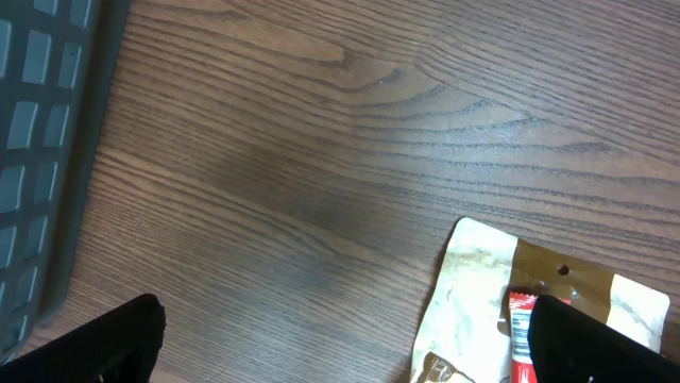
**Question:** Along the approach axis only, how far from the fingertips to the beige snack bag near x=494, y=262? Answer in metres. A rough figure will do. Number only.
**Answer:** 0.12

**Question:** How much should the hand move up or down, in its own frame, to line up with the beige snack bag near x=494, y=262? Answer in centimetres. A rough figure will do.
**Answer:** 8 down

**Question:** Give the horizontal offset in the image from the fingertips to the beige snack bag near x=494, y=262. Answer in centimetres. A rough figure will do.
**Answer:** 11 to the right

